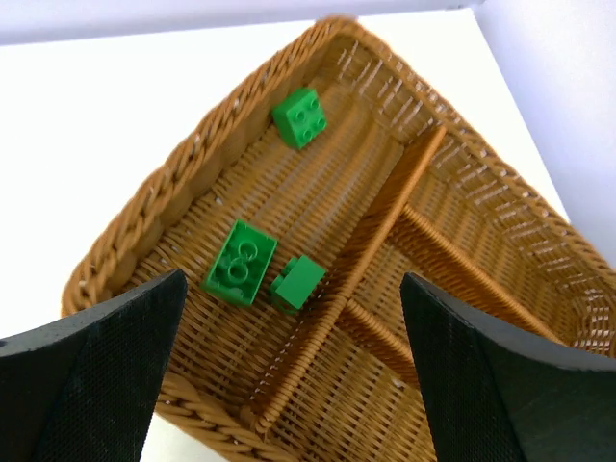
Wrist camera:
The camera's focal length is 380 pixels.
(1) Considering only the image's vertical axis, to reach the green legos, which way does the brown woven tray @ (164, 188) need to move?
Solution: Down
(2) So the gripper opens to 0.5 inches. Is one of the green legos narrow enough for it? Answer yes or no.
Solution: No
